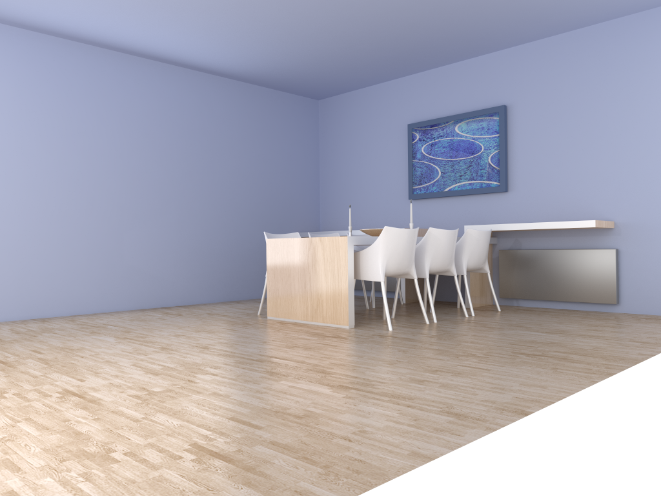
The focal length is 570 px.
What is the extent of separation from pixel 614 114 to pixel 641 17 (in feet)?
2.82

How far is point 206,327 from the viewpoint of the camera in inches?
183

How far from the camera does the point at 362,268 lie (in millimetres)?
4549

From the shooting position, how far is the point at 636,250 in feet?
16.9

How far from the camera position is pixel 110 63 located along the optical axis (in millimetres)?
5899

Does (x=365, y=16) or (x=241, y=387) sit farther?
(x=365, y=16)

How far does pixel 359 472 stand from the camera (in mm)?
1600

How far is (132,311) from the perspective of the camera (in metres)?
5.89

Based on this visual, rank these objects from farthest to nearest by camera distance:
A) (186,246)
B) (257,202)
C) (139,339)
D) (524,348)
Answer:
(257,202) > (186,246) > (139,339) > (524,348)

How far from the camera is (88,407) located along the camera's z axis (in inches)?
90.7

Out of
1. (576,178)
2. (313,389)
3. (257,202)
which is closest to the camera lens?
(313,389)

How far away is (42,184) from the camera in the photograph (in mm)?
5422

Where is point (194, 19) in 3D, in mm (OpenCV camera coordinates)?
(-1222, -2052, 5149)

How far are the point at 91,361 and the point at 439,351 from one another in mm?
2026

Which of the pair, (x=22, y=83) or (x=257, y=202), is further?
(x=257, y=202)

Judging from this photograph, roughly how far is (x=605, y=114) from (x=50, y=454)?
5.28 meters

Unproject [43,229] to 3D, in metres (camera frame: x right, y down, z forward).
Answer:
(-2.72, -0.17, 5.42)

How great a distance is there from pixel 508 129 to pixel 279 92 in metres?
3.06

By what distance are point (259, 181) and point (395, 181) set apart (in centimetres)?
172

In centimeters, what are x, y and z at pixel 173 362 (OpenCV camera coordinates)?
(-87, 64, 319)

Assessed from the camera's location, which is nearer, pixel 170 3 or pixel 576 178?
pixel 170 3

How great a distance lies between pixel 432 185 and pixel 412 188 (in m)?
0.29

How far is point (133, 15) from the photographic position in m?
5.05
